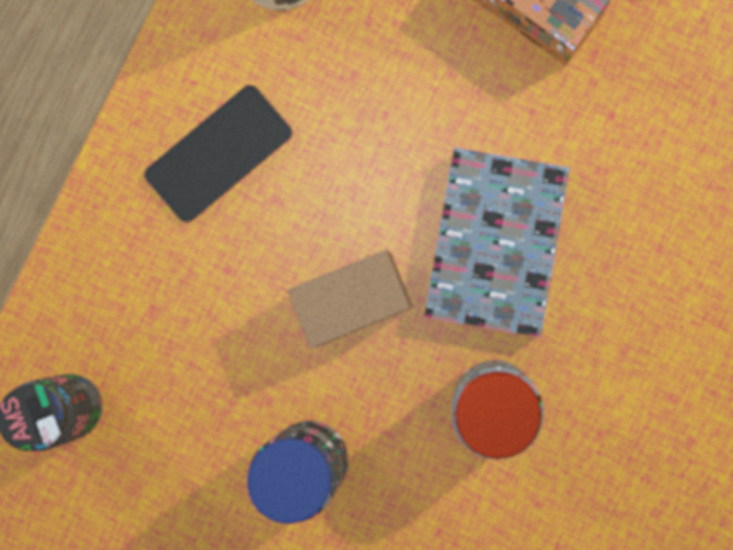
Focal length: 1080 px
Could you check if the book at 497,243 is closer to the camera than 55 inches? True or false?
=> True
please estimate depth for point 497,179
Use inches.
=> 42.2 inches
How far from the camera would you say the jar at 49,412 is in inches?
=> 40.5 inches
